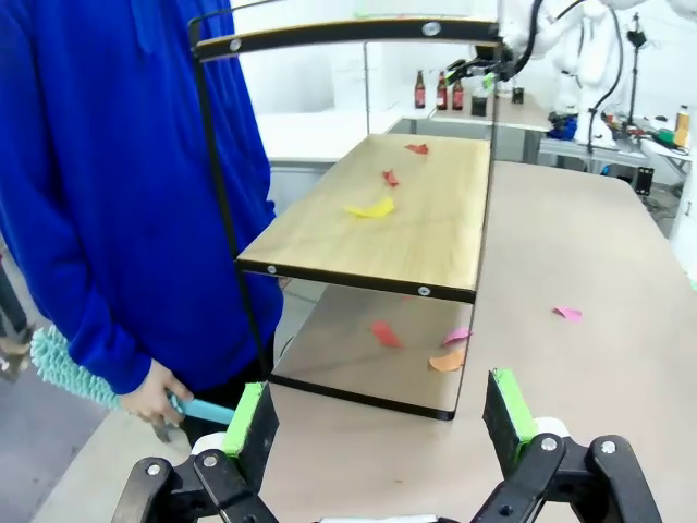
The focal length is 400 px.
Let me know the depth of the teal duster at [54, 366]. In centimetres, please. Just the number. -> 47.7
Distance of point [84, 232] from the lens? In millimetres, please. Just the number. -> 405
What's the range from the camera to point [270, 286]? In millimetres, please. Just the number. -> 704
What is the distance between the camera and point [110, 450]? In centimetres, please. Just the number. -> 119.1
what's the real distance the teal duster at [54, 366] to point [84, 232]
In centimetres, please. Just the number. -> 24.8
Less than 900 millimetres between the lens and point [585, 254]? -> Yes.
